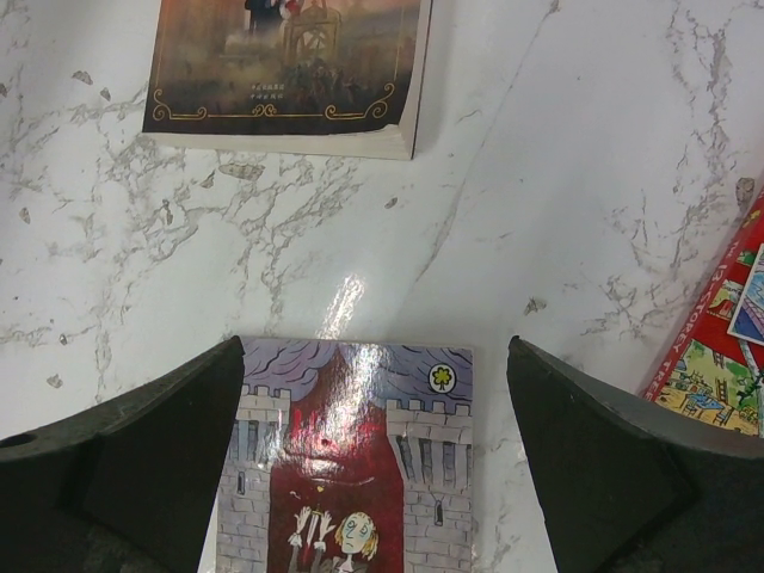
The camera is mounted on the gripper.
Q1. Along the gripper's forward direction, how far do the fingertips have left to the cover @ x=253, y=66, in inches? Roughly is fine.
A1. The cover @ x=253, y=66 is 6 in ahead.

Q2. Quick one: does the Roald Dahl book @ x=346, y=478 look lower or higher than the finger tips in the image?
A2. The Roald Dahl book @ x=346, y=478 is lower in the image.

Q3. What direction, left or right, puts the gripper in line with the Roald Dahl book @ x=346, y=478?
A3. That's left.

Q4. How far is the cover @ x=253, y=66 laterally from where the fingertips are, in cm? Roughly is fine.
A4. 6 cm left, more or less.

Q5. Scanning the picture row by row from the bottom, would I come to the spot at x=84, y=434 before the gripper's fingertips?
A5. Yes.

